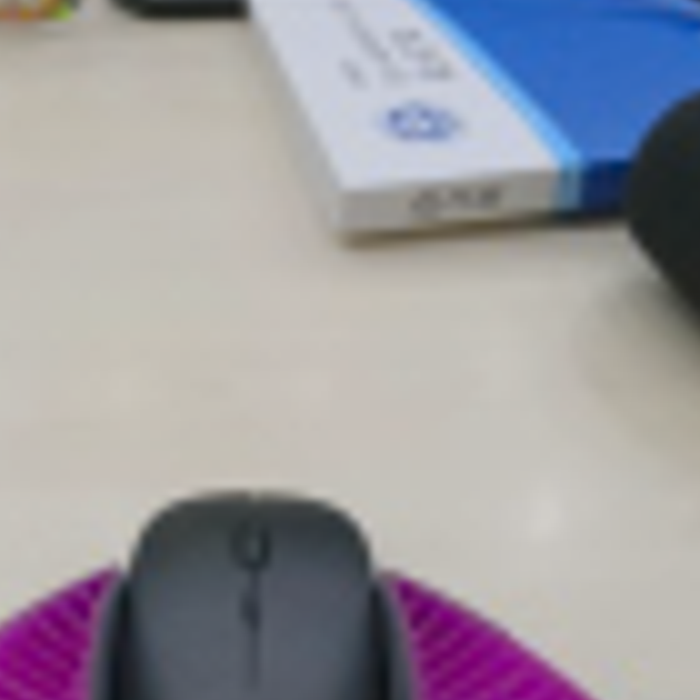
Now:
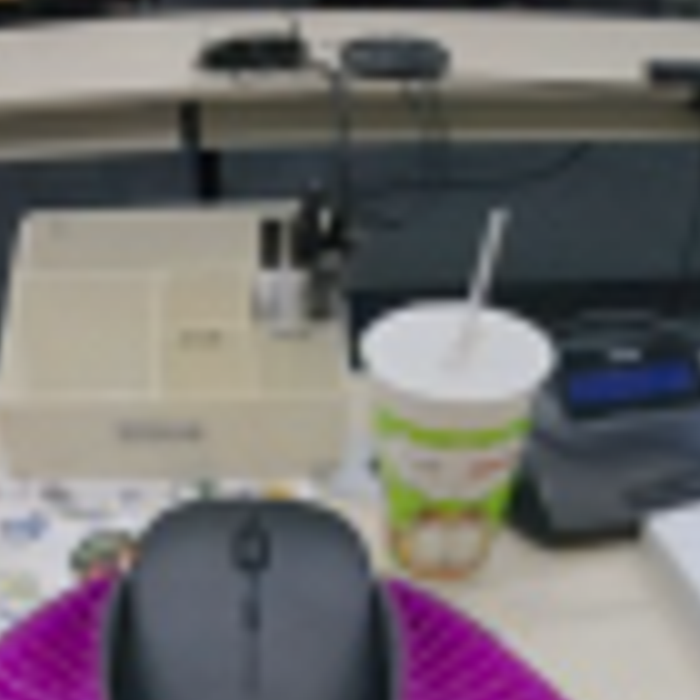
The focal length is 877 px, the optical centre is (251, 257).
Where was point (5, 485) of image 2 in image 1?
out of view
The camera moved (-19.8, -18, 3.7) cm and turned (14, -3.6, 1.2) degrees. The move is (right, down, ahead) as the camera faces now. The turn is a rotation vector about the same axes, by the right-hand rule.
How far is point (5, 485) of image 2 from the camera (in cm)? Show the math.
Same point in image 1: out of view, so can't triangulate
Estimated depth ≈ 53.2 cm
